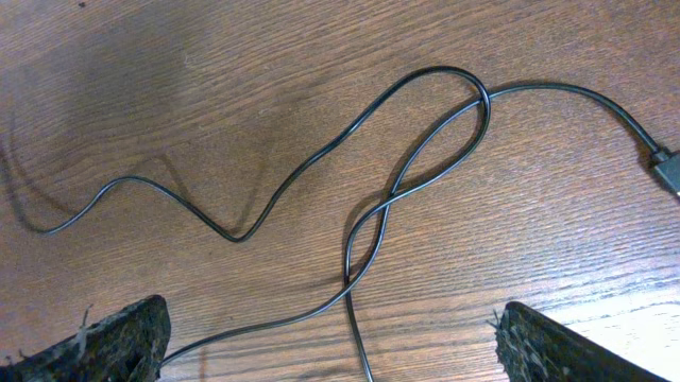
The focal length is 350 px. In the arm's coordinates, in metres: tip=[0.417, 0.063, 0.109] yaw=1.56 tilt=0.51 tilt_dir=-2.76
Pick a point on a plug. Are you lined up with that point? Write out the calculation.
Plug: pixel (666, 168)
Going straight down, the gripper lands at: (377, 256)
Error right in the picture ≈ 0.144 m
Error up in the picture ≈ 0.050 m
Picture right, in the arm's axes = (cos(yaw), sin(yaw)) = (cos(1.56), sin(1.56)) = (0.011, 1.000)
Picture up, in the arm's axes = (-sin(yaw), cos(yaw)) = (-1.000, 0.011)
Move = error right × picture right + error up × picture up = 0.144 × (0.011, 1.000) + 0.050 × (-1.000, 0.011) = (-0.048, 0.145) m
Target = tip + move = (0.417, 0.063) + (-0.048, 0.145) = (0.369, 0.208) m
Length of the move = √((-0.048)² + 0.145²) = 0.153 m
Lined up (within 0.02 m)? 0.153 ≥ 0.02, so no
